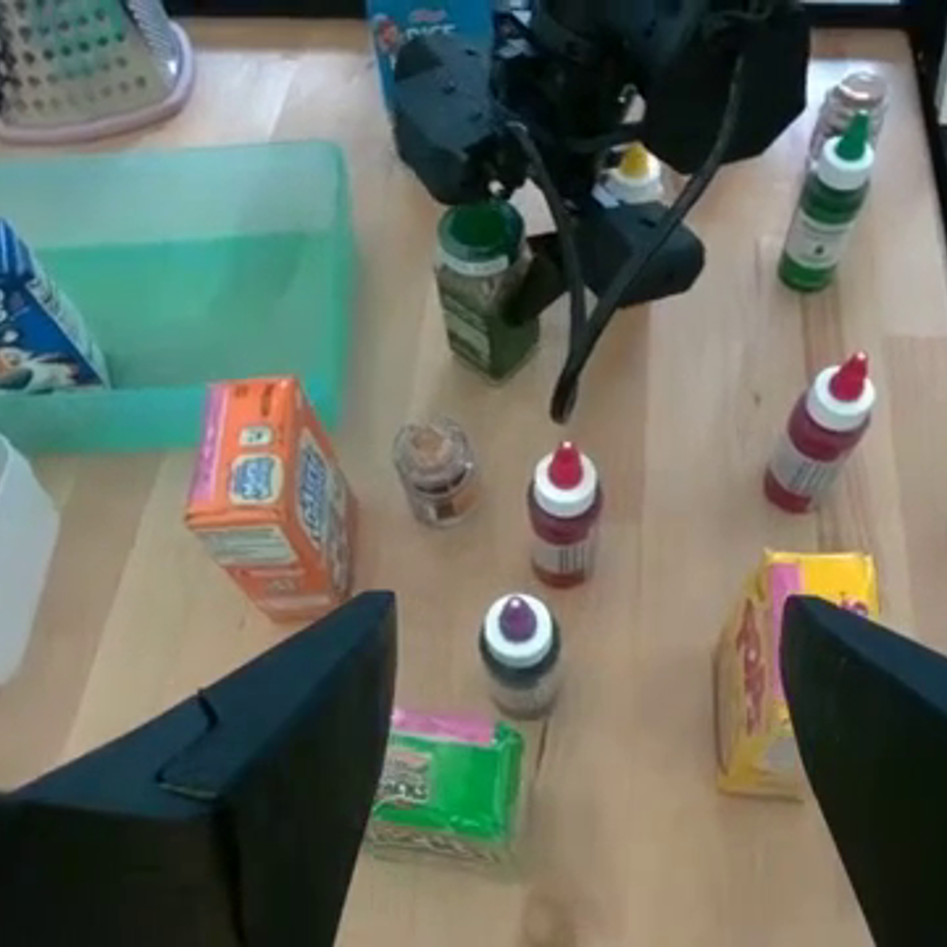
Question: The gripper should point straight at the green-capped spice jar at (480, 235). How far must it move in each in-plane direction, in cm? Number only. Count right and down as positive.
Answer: (-2.6, -2.5)

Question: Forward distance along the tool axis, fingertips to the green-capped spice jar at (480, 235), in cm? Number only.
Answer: 35.4

